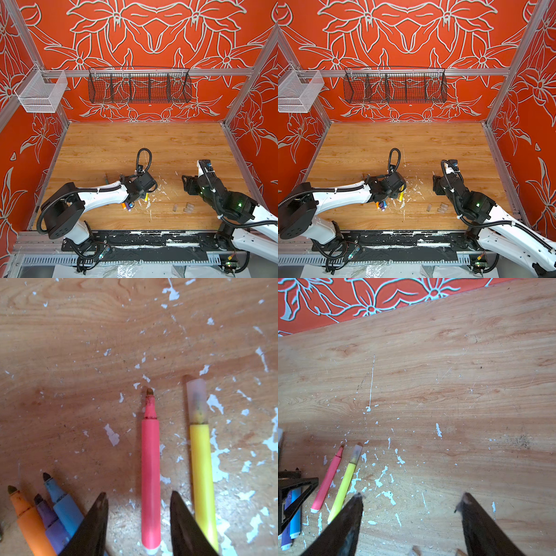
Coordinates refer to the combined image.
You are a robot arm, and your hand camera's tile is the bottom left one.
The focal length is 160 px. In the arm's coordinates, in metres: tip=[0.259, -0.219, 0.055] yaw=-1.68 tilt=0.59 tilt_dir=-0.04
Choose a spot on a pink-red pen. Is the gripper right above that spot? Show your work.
Pink-red pen: pixel (150, 470)
Where the gripper would land: (136, 479)
Error right in the image ≈ 0.011 m
Error up in the image ≈ 0.009 m
Image right, in the arm's axes = (cos(yaw), sin(yaw)) = (cos(-1.68), sin(-1.68)) = (-0.109, -0.994)
Image up, in the arm's axes = (-sin(yaw), cos(yaw)) = (0.994, -0.109)
Move = error right · image right + error up · image up = 0.011 · (-0.109, -0.994) + 0.009 · (0.994, -0.109) = (0.008, -0.012) m
Target = tip + move = (0.259, -0.219) + (0.008, -0.012) = (0.267, -0.231) m
Distance to move = √(0.008² + (-0.012)²) = 0.014 m
Lined up (within 0.02 m)? 0.014 < 0.02, so yes
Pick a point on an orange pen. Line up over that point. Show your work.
Orange pen: pixel (30, 523)
Where the gripper would land: (136, 479)
Error right in the image ≈ -0.089 m
Error up in the image ≈ -0.031 m
Image right, in the arm's axes = (cos(yaw), sin(yaw)) = (cos(-1.68), sin(-1.68)) = (-0.109, -0.994)
Image up, in the arm's axes = (-sin(yaw), cos(yaw)) = (0.994, -0.109)
Move = error right · image right + error up · image up = -0.089 · (-0.109, -0.994) + (-0.031) · (0.994, -0.109) = (-0.021, 0.092) m
Target = tip + move = (0.259, -0.219) + (-0.021, 0.092) = (0.238, -0.127) m
Distance to move = √((-0.021)² + 0.092²) = 0.094 m
Lined up before the move (within 0.02 m)? 0.094 ≥ 0.02, so no
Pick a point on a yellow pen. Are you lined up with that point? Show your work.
Yellow pen: pixel (201, 470)
Where the gripper would land: (136, 479)
Error right in the image ≈ 0.051 m
Error up in the image ≈ 0.010 m
Image right, in the arm's axes = (cos(yaw), sin(yaw)) = (cos(-1.68), sin(-1.68)) = (-0.109, -0.994)
Image up, in the arm's axes = (-sin(yaw), cos(yaw)) = (0.994, -0.109)
Move = error right · image right + error up · image up = 0.051 · (-0.109, -0.994) + 0.010 · (0.994, -0.109) = (0.004, -0.052) m
Target = tip + move = (0.259, -0.219) + (0.004, -0.052) = (0.263, -0.271) m
Distance to move = √(0.004² + (-0.052)²) = 0.052 m
Lined up (within 0.02 m)? 0.052 ≥ 0.02, so no
